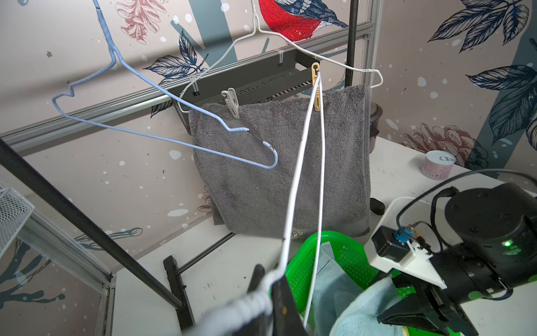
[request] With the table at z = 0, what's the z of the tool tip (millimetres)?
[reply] I'd estimate 405 mm.
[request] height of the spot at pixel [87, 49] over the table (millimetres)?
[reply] It's 523 mm up.
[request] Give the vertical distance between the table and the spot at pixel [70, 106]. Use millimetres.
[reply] Its height is 435 mm.
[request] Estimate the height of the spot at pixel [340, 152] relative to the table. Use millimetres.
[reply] It's 276 mm up.
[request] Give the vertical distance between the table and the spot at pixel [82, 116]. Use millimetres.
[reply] Its height is 415 mm.
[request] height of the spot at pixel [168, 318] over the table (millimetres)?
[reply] Its height is 0 mm.
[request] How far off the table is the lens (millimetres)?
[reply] The camera is at 500 mm.
